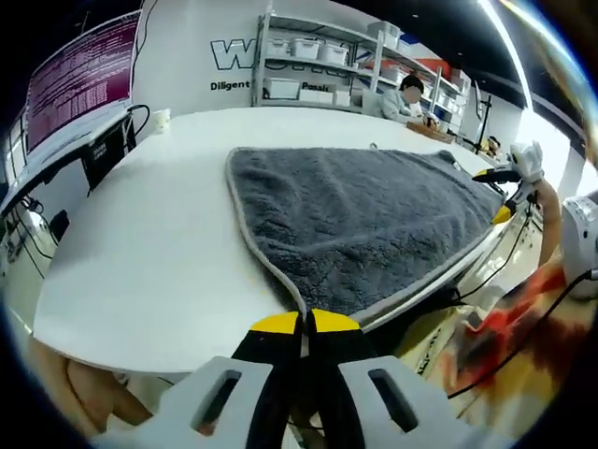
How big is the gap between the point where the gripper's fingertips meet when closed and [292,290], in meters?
0.011

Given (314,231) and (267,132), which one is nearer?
(314,231)

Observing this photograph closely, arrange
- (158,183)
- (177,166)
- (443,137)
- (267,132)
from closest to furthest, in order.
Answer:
(158,183) → (177,166) → (267,132) → (443,137)

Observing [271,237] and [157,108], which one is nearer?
[271,237]

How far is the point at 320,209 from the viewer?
0.712 ft

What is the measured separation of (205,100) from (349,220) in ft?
9.130

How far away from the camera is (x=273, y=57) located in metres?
1.573

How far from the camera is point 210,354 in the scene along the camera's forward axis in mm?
97

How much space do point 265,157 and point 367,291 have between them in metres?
0.268

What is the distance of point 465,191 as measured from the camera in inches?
13.54

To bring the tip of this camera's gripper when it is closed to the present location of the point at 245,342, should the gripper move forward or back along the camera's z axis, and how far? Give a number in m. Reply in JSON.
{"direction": "back", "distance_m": 0.051}

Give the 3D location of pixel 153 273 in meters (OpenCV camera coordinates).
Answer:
(-0.127, 0.042, 0.129)

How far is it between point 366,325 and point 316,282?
0.050 meters

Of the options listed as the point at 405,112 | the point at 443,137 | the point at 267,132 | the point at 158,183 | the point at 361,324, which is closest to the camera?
the point at 361,324

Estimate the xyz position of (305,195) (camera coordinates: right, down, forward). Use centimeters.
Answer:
(0.3, -3.5, 23.7)

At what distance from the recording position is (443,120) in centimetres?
327.1

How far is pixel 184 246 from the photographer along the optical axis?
0.518ft

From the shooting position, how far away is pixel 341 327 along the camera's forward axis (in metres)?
0.086

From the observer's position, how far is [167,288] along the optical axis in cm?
12.3

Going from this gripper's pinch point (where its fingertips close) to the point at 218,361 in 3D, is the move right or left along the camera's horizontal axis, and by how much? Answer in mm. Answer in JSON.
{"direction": "left", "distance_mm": 30}

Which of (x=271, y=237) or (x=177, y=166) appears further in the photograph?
(x=177, y=166)

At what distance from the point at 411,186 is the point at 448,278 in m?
0.188

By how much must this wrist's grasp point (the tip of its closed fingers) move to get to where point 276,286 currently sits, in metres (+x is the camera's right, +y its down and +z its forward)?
(-0.018, -0.003, 0.020)

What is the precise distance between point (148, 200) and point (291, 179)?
20.4 cm

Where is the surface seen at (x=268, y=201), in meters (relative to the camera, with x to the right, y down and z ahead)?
(-0.038, -0.025, 0.217)

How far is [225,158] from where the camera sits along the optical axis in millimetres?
322

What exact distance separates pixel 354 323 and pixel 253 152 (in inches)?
12.92
